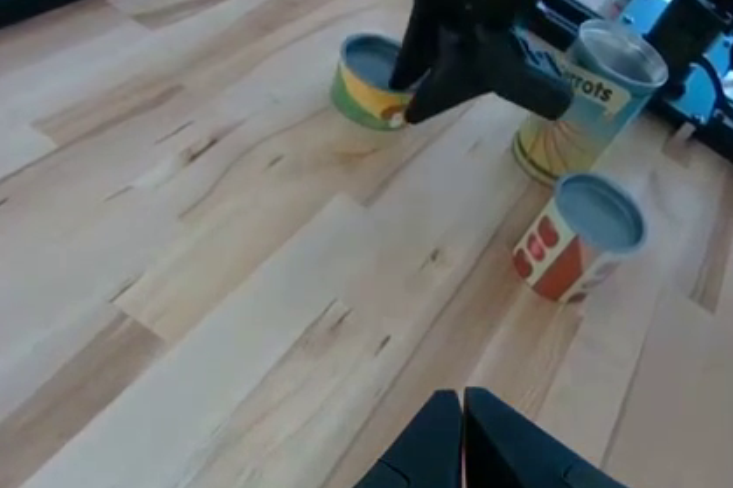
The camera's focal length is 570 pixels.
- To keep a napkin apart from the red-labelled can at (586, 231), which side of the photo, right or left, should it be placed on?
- left
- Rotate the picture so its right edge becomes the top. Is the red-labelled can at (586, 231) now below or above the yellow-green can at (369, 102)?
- above
